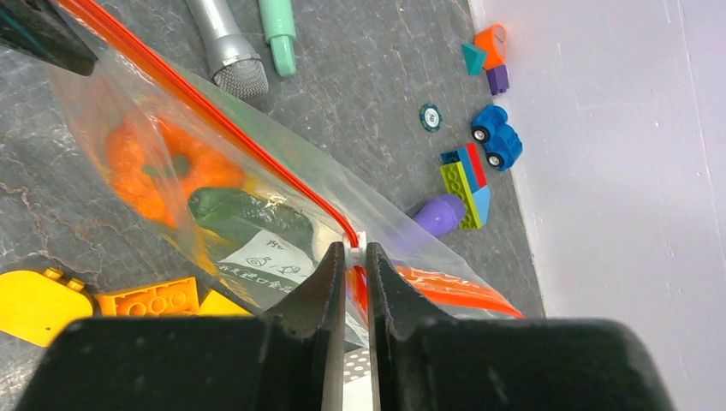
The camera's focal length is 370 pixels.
1. Need the farther of point (361, 243) and point (57, 239) from the camera.
Point (57, 239) is the farther one.
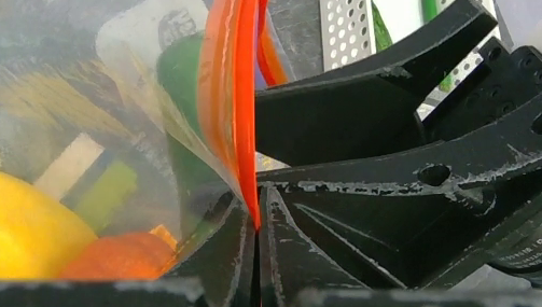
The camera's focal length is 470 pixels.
2. Need the farther of point (338, 139) and point (378, 23) from the camera.
Point (378, 23) is the farther one.
